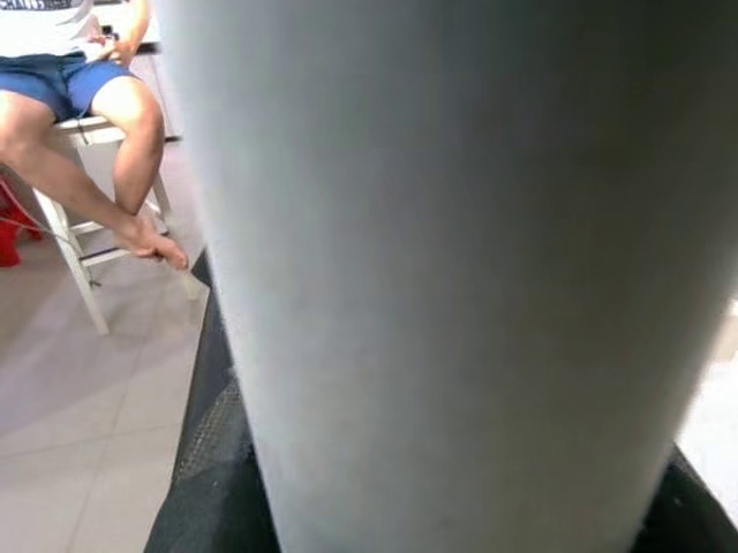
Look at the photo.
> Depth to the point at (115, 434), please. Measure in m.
1.013
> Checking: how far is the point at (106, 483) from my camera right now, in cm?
91.5
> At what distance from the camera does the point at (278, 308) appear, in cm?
5.3
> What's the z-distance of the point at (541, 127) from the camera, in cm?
4.4
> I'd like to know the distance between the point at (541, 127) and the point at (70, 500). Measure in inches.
44.4
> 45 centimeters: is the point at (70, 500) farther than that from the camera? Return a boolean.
True
